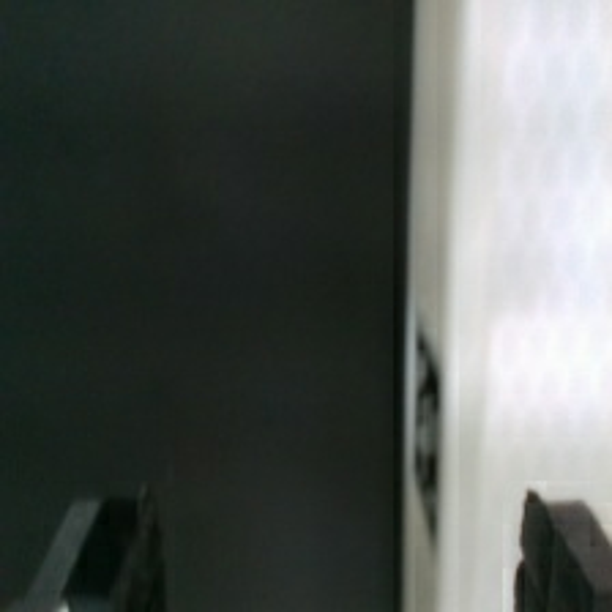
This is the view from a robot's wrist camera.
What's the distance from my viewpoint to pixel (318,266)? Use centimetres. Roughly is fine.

11 centimetres.

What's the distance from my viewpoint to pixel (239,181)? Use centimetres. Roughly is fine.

10 centimetres.

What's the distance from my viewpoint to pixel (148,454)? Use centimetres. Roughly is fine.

12 centimetres.

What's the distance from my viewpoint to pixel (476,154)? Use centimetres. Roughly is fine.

10 centimetres.

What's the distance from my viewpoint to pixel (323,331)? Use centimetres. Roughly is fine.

11 centimetres.

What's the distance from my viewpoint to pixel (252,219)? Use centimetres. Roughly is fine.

11 centimetres.

